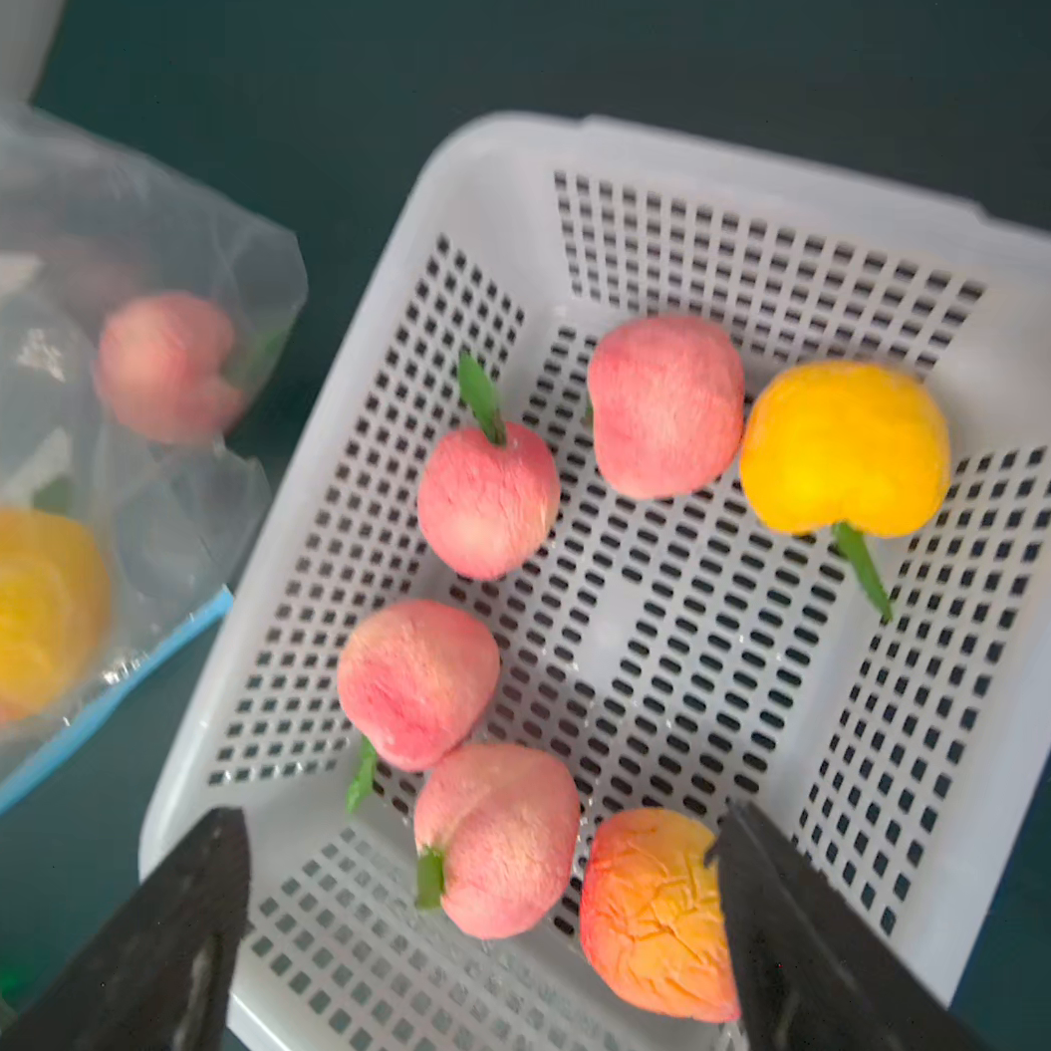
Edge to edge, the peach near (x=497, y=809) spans 6.6 cm.
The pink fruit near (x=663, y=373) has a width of 6.1 cm.
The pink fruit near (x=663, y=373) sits 26.9 cm from the camera.
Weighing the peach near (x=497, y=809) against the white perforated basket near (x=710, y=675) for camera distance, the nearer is the peach.
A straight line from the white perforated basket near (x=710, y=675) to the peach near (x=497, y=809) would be 11.5 cm long.
